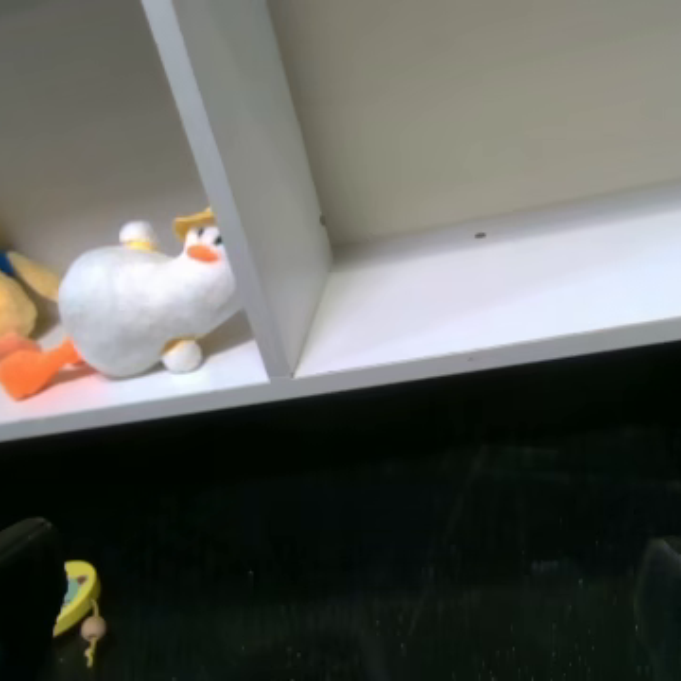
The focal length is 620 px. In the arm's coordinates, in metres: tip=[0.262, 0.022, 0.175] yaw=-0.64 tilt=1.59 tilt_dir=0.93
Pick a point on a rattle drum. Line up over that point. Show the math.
Rattle drum: at (80, 604)
Going straight down, the gripper lands: below the picture
Gap right in the picture ≈ -0.195 m
Gap up in the picture ≈ 0.149 m
Picture right, in the arm's axes = (cos(yaw), sin(yaw)) = (cos(-0.64), sin(-0.64)) = (0.802, -0.597)
Picture up, in the arm's axes = (-sin(yaw), cos(yaw)) = (0.597, 0.802)
Move = gap right * picture right + gap up * picture up = -0.195 * (0.802, -0.597) + 0.149 * (0.597, 0.802) = (-0.067, 0.236) m
Goal = tip + move = (0.262, 0.022) + (-0.067, 0.236) = (0.195, 0.258) m
Distance to move = sqrt((-0.067)^2 + 0.236^2) = 0.245 m
Lined up before the move (within 0.02 m)? 0.245 >= 0.02, so no
